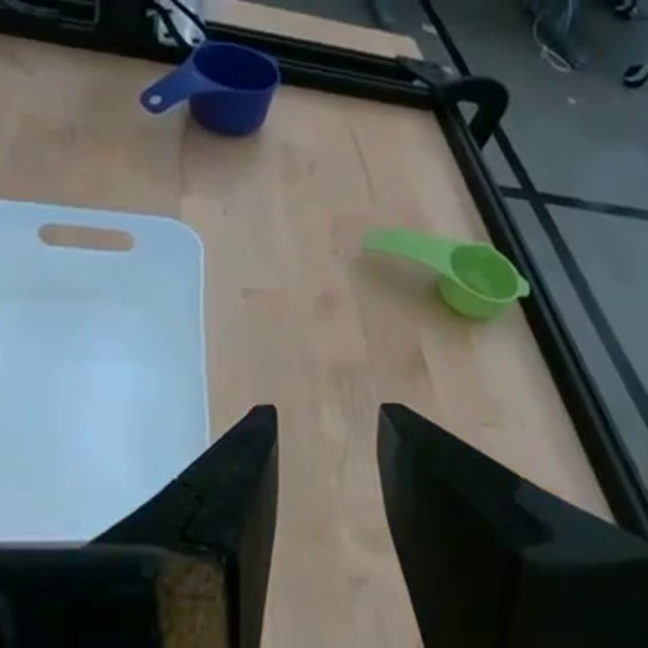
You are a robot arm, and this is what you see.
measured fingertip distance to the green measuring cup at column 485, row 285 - 42.2 centimeters.
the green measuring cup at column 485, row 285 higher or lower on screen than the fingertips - Higher.
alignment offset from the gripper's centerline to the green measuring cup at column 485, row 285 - 17.0 centimeters to the right, 8.3 centimeters down.
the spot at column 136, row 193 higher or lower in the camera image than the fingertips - Higher.
